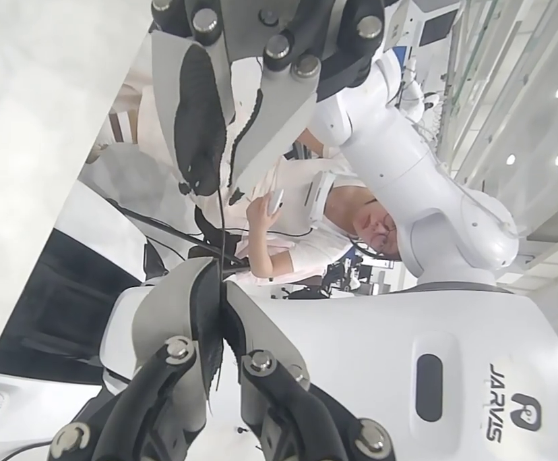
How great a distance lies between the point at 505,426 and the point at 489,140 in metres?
5.376

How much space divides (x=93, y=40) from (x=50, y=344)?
28.20 inches

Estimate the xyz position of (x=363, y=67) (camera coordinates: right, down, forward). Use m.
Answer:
(0.029, -0.060, 0.133)

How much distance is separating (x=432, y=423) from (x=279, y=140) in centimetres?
34.2

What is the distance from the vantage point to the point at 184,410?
0.259 feet

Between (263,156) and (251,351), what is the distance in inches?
2.67

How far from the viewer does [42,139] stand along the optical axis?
0.244 m

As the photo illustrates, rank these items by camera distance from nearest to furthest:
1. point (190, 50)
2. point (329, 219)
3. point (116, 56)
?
1. point (190, 50)
2. point (116, 56)
3. point (329, 219)

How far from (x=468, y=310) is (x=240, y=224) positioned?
0.740 metres

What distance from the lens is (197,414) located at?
8.5cm

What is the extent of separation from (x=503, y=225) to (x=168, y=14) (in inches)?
20.99

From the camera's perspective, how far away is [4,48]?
21.2 cm

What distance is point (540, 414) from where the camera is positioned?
32.3cm

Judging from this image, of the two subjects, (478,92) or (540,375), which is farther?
(478,92)

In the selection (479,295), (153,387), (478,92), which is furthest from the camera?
(478,92)

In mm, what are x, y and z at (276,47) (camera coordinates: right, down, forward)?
(-3, -58, 107)

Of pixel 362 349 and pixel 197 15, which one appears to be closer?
pixel 197 15

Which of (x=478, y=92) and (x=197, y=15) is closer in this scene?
(x=197, y=15)

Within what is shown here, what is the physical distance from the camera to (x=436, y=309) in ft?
1.308

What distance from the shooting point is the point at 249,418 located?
0.081 m

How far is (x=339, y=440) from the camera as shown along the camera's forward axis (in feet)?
0.220

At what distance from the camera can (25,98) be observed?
22.9cm

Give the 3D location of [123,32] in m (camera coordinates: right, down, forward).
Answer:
(-0.178, -0.219, 0.335)
